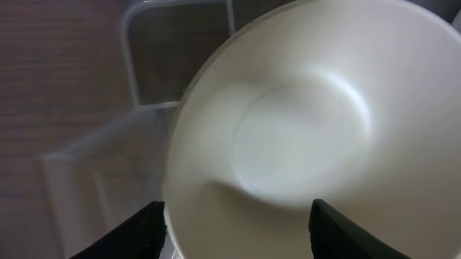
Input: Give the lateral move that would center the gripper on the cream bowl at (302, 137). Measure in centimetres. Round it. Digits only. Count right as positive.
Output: 5
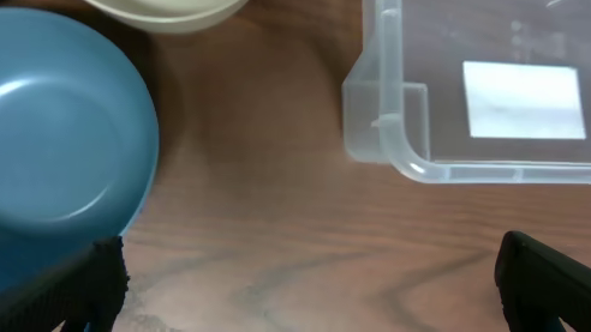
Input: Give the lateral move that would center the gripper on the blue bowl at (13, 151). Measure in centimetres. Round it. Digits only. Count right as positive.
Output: -20
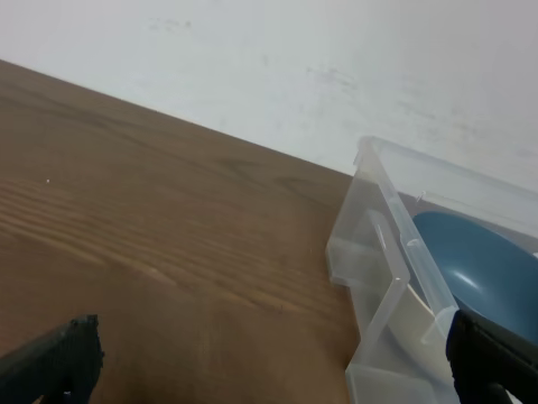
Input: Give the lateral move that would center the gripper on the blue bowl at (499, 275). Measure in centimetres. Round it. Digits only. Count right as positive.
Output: 24
